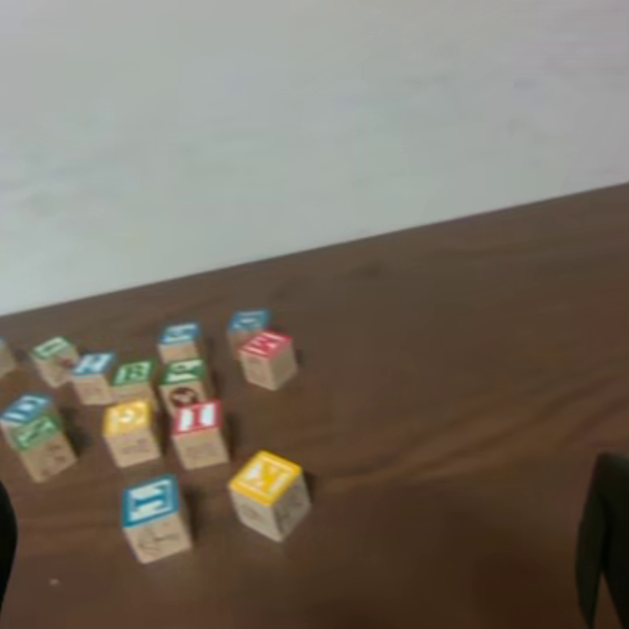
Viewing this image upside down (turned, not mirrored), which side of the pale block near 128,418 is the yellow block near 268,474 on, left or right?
Left

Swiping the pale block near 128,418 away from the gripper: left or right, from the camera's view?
Left

